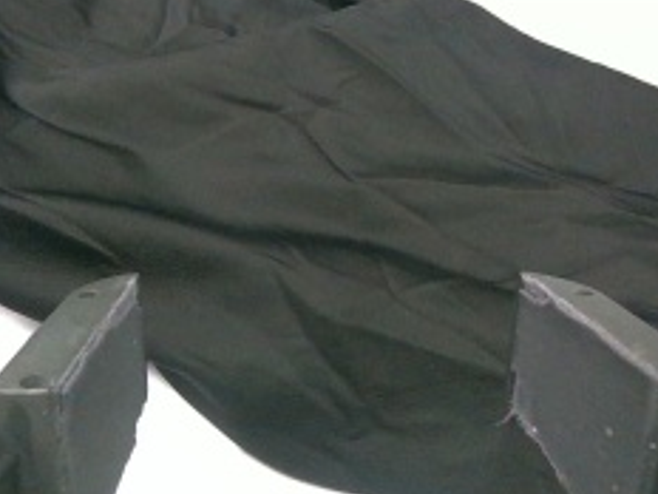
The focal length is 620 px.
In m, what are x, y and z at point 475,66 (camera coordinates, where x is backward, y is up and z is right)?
(-0.254, 0.072, 0.058)

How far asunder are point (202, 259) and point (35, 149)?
2.59 inches

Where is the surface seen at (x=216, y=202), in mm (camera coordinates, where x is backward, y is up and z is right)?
(-187, 13, -35)

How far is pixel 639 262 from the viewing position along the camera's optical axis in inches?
8.23

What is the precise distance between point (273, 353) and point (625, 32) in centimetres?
24.5

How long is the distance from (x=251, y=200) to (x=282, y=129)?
0.125 feet

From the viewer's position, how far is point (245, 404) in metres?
0.155

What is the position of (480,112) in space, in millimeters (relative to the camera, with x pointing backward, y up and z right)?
(-242, 51, 57)

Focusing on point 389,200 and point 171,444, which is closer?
point 171,444

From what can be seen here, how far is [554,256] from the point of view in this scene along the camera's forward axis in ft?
0.664

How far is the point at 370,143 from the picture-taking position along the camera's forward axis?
221mm

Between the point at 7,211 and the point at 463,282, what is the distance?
5.30 inches

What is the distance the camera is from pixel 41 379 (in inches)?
2.37

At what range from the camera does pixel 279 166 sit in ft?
0.674

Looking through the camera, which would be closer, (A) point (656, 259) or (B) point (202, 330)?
(B) point (202, 330)

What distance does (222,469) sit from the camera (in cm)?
14.5

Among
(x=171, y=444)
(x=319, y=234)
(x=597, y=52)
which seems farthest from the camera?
(x=597, y=52)

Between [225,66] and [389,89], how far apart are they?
6.3 cm

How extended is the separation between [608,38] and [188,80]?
0.199m

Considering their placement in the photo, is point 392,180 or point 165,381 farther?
point 392,180

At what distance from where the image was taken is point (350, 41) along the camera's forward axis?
0.243m

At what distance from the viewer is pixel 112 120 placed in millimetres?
197

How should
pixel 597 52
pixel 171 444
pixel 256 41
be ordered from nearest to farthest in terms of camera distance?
pixel 171 444, pixel 256 41, pixel 597 52
